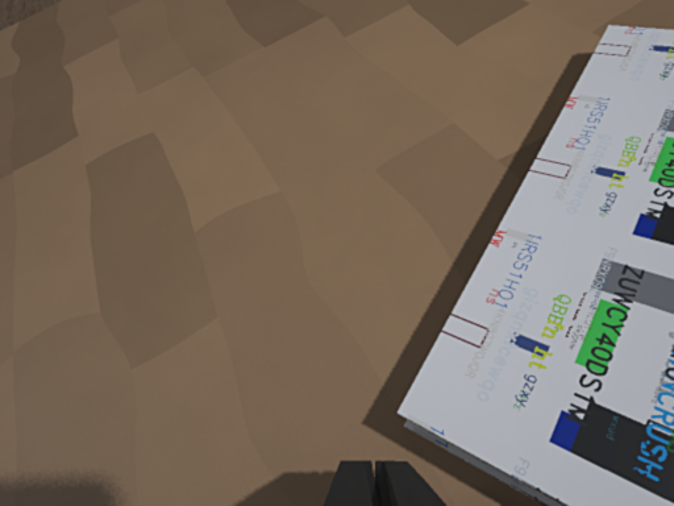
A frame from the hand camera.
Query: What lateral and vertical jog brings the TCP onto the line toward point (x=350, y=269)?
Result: Adjust 0 cm to the left and 4 cm up.
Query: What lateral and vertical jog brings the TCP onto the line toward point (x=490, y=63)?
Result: Adjust 5 cm to the right and 11 cm up.
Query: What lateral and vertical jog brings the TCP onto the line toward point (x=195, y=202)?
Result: Adjust 6 cm to the left and 5 cm up.
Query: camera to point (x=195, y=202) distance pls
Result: Close to 19 cm.
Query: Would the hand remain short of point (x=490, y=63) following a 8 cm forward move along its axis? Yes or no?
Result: yes
